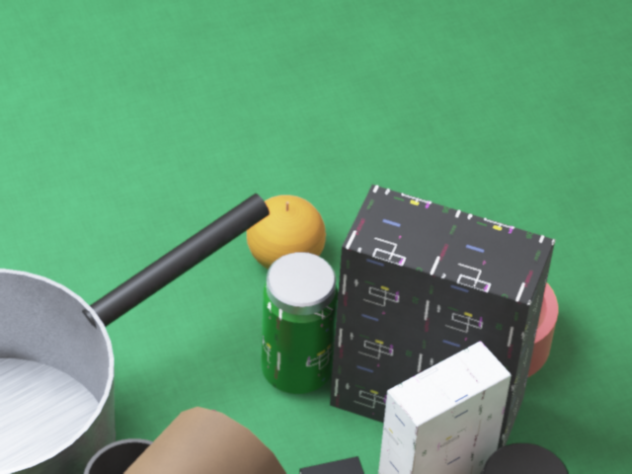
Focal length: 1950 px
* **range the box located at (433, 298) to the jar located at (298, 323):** 0.4 feet
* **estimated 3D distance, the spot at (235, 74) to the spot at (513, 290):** 1.7 feet
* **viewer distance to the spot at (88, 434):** 4.9 feet
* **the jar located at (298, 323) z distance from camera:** 5.1 feet
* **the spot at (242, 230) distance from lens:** 5.2 feet
